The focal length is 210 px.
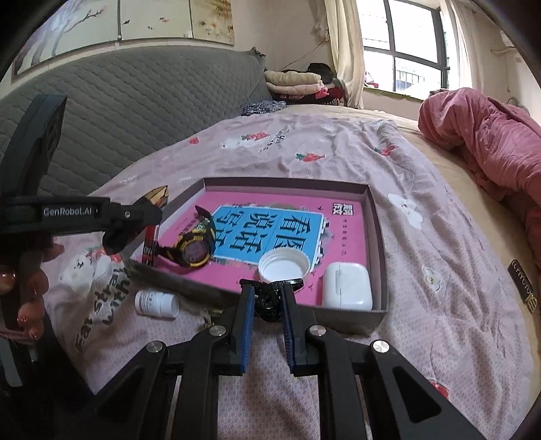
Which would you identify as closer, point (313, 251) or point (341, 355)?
point (341, 355)

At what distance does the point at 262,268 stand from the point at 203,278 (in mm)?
69

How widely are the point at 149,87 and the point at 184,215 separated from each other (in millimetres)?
774

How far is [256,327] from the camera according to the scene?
0.18 metres

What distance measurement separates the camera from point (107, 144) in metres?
0.53

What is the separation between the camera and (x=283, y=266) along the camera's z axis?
21.3cm

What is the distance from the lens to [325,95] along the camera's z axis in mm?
1507

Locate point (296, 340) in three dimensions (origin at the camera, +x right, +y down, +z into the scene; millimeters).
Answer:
(11, 42, 76)

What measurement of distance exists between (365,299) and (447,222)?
22.2cm

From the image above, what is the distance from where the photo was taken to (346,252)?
0.741ft

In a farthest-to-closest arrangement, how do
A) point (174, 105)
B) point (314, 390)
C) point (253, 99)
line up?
1. point (253, 99)
2. point (174, 105)
3. point (314, 390)

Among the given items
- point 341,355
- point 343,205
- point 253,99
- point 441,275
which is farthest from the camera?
point 253,99

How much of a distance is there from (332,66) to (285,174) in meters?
2.62

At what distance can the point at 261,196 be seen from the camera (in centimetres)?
35.2

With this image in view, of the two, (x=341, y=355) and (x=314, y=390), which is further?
(x=314, y=390)

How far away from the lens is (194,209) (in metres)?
0.34

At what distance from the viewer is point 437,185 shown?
0.989ft

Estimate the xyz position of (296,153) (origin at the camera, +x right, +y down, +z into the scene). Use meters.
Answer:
(0.072, -0.213, 0.498)

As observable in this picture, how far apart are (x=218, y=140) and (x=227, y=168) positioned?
0.28 meters

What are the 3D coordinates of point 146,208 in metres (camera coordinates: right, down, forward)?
(-0.107, -0.025, 0.159)

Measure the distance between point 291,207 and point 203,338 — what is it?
263mm

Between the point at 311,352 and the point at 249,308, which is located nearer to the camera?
the point at 311,352

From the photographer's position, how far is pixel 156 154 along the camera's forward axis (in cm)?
63.8
